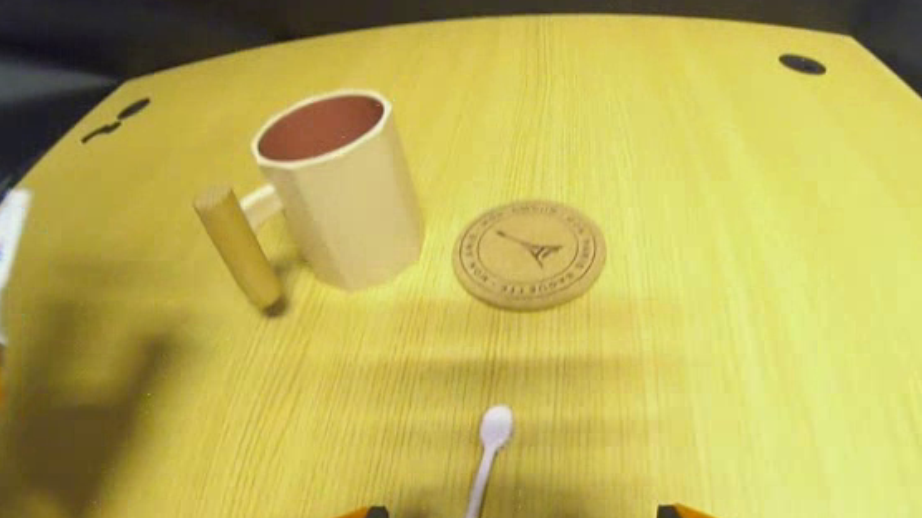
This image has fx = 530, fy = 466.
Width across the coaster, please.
About 3.6 inches
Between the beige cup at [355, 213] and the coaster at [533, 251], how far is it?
About 4.3 inches
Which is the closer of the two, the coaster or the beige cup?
The beige cup
